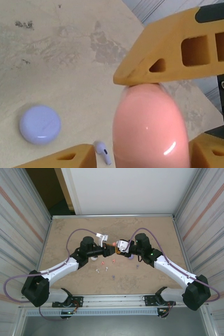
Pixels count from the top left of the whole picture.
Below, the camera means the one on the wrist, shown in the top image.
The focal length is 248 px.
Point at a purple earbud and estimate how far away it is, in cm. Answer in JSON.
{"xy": [102, 153], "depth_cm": 35.0}
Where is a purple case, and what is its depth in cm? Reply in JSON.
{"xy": [40, 124], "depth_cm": 29.8}
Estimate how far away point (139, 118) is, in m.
0.069
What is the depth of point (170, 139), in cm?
6.6
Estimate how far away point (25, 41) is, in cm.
38.0
